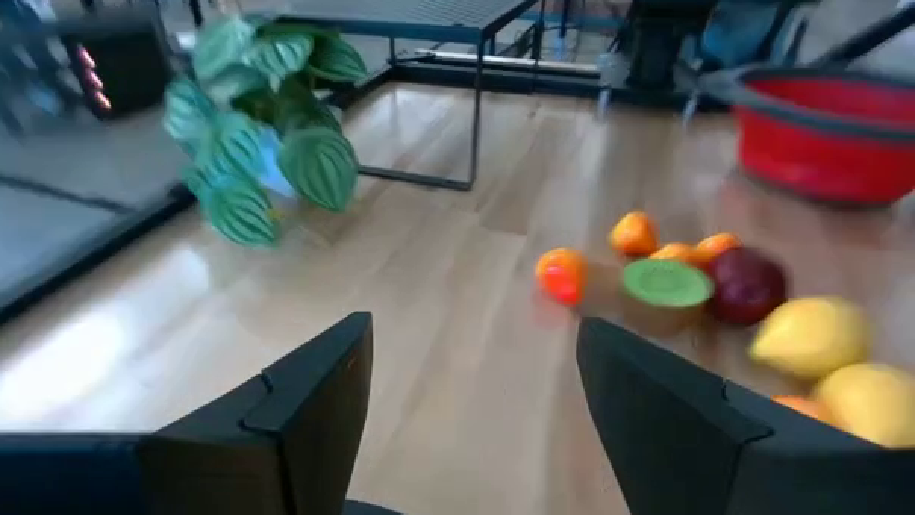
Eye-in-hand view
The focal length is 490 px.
[request] Is the list [the cut kiwi, the plant] already sorted by image x from largest to smallest, with x growing rightward?
[reply] Yes.
[request] Approaching the cut kiwi to sweep it apart from the plant: come at it from the left or right, in camera terms?
[reply] Left.
[request] Sweeping upward from the bottom border of the picture, would the cut kiwi be reached after the plant?
[reply] No.
